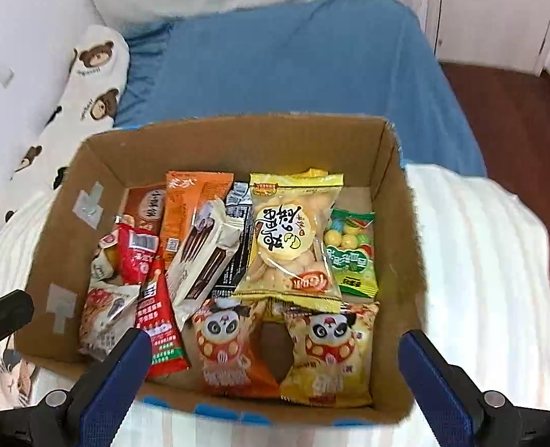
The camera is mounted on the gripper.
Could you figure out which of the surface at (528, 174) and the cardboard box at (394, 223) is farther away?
surface at (528, 174)
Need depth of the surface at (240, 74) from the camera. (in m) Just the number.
0.980
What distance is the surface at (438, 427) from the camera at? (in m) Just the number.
0.073
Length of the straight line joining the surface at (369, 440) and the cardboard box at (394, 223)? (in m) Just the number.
0.201
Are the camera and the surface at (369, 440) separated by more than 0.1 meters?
yep
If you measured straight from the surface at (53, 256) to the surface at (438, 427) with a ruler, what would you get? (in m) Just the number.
0.338
